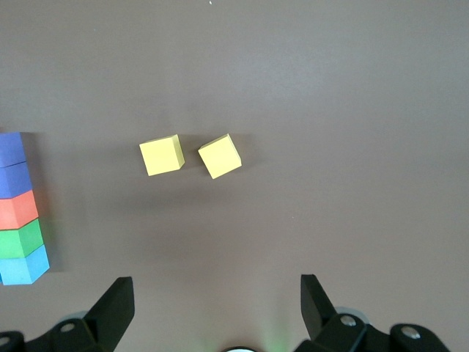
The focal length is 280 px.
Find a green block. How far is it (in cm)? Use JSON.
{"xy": [20, 242], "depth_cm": 56.3}
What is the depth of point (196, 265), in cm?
64.3
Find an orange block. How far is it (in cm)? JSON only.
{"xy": [18, 210], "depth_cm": 56.0}
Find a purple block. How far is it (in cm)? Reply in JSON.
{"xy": [12, 149], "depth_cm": 55.0}
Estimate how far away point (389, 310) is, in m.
0.68
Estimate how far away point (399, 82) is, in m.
0.55
